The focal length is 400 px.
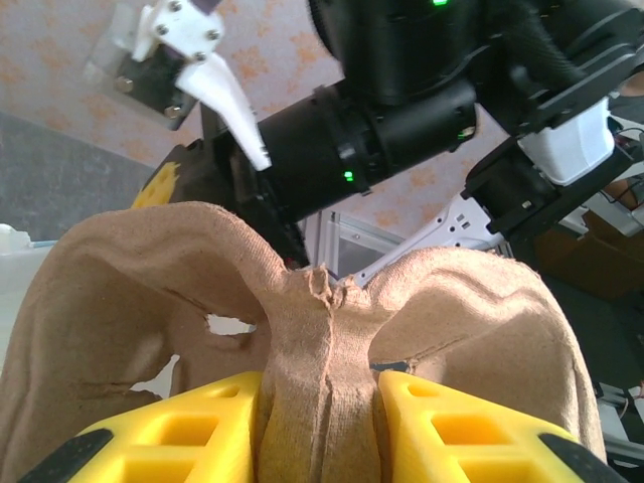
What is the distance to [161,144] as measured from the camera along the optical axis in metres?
0.715

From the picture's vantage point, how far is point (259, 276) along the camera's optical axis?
8.2cm

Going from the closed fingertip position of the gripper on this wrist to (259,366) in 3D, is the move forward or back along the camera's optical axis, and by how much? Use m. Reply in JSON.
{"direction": "forward", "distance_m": 0.020}

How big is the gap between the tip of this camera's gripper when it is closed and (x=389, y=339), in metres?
0.026

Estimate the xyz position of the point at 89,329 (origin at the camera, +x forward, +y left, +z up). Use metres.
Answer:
(0.119, 0.069, -0.026)

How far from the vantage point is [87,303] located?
0.117m

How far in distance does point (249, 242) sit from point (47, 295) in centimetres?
7.1

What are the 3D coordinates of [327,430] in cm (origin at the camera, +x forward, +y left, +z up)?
(7.3, -0.2, -3.5)

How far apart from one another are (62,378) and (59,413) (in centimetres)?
1.0

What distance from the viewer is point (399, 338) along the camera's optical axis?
11.1cm

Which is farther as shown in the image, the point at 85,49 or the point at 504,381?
the point at 85,49

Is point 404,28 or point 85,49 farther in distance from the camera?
point 85,49

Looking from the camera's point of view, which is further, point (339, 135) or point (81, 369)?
point (339, 135)

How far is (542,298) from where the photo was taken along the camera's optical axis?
0.374 ft

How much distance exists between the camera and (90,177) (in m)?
0.617

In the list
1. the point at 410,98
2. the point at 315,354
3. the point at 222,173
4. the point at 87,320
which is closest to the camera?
the point at 315,354

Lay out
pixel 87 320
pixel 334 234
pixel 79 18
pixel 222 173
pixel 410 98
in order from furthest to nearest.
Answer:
pixel 334 234, pixel 79 18, pixel 222 173, pixel 410 98, pixel 87 320

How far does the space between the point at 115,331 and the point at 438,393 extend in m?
0.098

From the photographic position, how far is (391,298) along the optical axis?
0.085 m

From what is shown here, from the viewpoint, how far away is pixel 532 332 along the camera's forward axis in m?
0.119

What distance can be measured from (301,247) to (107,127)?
64.7cm

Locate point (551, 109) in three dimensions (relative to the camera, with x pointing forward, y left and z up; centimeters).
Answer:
(17.7, -10.6, 6.0)

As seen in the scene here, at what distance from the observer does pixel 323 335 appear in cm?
7.9

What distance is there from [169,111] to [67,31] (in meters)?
0.586

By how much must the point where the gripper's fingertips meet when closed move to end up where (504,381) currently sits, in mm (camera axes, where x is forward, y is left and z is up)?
(32, -59, -10)

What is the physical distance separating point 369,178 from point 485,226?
25.5 centimetres

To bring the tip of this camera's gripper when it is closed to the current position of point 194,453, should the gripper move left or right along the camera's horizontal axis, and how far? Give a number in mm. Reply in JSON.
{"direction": "left", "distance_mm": 19}
